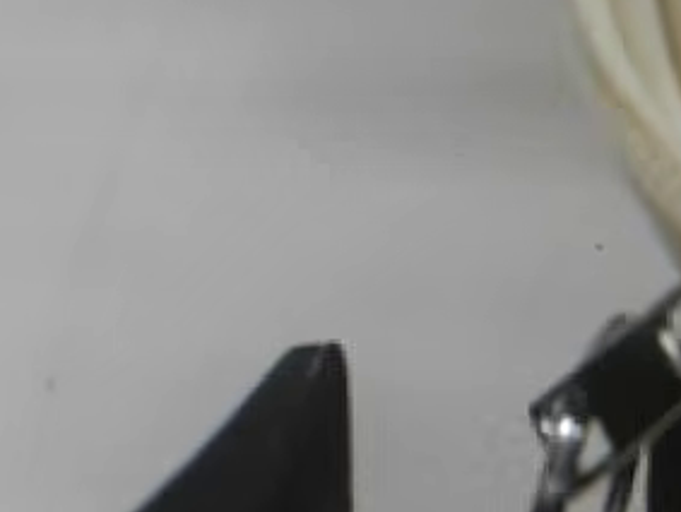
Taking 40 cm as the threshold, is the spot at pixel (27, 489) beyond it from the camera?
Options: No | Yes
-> No
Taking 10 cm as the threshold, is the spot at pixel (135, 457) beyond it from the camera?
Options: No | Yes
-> Yes
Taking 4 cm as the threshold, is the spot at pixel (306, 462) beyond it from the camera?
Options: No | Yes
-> Yes
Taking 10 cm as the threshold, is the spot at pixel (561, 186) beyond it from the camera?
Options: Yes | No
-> Yes
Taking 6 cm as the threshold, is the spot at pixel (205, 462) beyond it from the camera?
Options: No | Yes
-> Yes
